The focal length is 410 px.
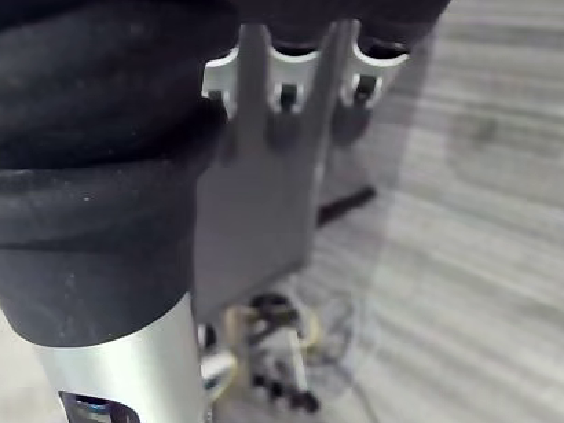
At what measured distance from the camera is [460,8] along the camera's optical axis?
613mm

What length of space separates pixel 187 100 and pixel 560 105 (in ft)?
2.12

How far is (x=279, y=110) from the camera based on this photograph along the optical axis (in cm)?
17.9

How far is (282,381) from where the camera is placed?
3.572ft

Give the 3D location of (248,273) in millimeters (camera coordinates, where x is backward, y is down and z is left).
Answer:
(-608, 92, 50)

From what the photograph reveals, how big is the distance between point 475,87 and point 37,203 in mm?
683

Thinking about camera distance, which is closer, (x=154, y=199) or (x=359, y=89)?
(x=154, y=199)

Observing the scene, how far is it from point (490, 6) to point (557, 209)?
0.30 m

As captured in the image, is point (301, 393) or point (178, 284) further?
point (301, 393)

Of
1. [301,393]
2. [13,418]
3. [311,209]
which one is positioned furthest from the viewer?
[301,393]

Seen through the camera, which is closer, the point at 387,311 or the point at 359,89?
the point at 359,89

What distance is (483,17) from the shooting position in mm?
597

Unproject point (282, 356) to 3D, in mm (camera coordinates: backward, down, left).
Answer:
(-1056, 367, 0)

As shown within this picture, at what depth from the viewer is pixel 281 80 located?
16.3 centimetres

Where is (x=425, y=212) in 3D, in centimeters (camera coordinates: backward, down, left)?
(-73.9, 0.1, -24.7)

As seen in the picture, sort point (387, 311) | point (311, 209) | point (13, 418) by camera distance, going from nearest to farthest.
point (13, 418) < point (311, 209) < point (387, 311)

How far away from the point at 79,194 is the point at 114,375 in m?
0.04

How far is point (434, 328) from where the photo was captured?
795 millimetres

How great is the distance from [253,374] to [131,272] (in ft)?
3.81

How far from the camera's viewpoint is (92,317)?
66mm

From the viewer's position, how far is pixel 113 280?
0.06 m

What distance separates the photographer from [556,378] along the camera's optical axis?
2.218 ft
